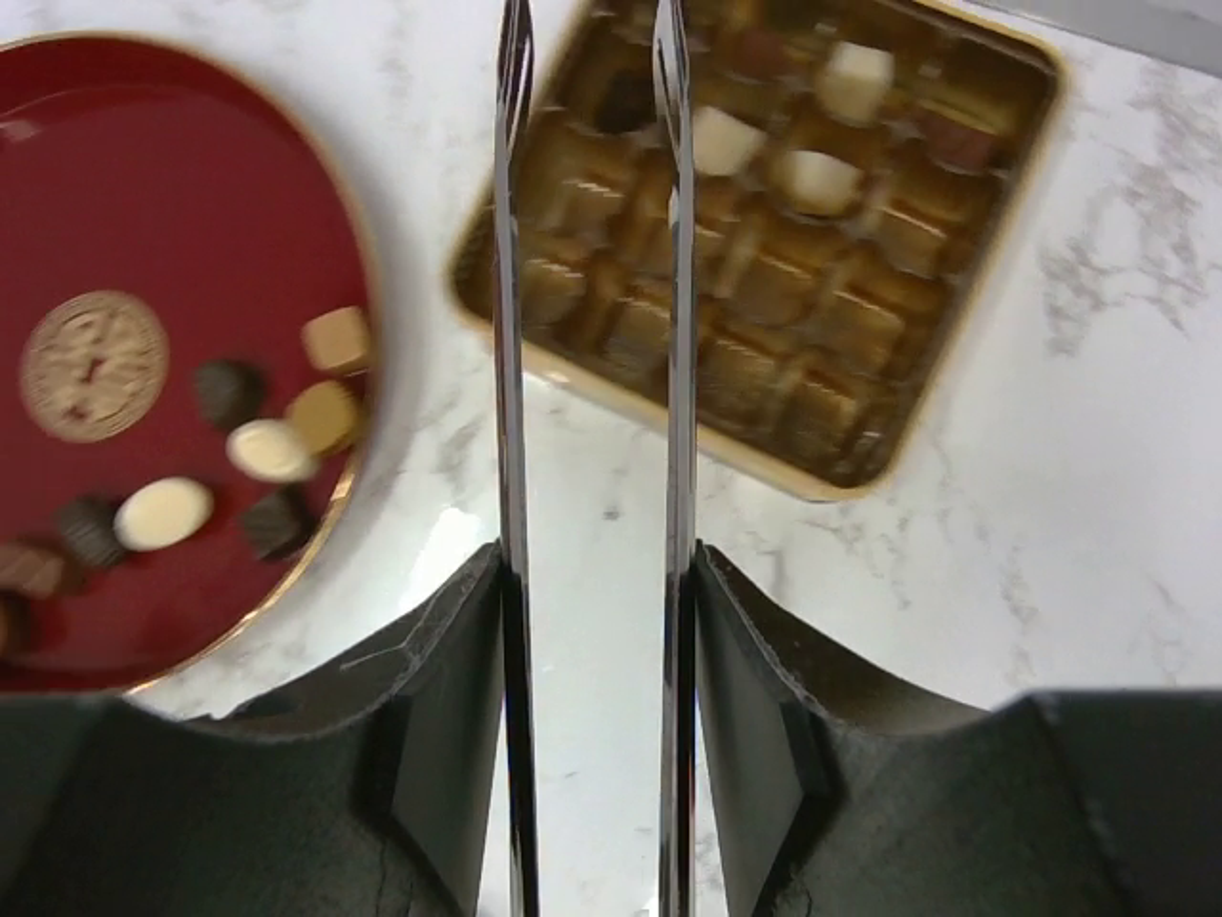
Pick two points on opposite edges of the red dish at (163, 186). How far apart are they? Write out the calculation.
Actual size ≈ 27.4 cm
Opposite edges: (187, 52), (187, 661)
Size in the image = 661 - 52 = 609 px
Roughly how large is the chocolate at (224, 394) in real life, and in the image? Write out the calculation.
Actual size ≈ 2.8 cm
Opposite edges: (197, 403), (262, 382)
Size in the image = √((262 - 197)² + (403 - 382)²) = 68 px
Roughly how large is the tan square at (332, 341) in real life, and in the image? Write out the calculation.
Actual size ≈ 3.0 cm
Opposite edges: (304, 341), (369, 341)
Size in the image = 369 - 304 = 65 px
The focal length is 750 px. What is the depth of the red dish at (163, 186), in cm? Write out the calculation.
Depth = focal length × actual size / size in the image = 750 × 27.4 / 609 = 33.7 cm
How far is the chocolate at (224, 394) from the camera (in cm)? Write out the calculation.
Depth = focal length × actual size / size in the image = 750 × 2.8 / 68 = 30.9 cm
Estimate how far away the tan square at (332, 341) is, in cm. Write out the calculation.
Depth = focal length × actual size / size in the image = 750 × 3.0 / 65 = 34.6 cm
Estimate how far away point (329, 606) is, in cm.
33.0
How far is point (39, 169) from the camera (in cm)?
36.3
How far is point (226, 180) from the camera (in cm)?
35.2
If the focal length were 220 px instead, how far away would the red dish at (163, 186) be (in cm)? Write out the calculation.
Depth = focal length × actual size / size in the image = 220 × 27.4 / 609 = 9.9 cm
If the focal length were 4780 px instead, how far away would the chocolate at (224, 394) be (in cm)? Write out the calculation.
Depth = focal length × actual size / size in the image = 4780 × 2.8 / 68 = 196.8 cm
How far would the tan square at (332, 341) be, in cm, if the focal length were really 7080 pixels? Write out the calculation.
Depth = focal length × actual size / size in the image = 7080 × 3.0 / 65 = 326.8 cm
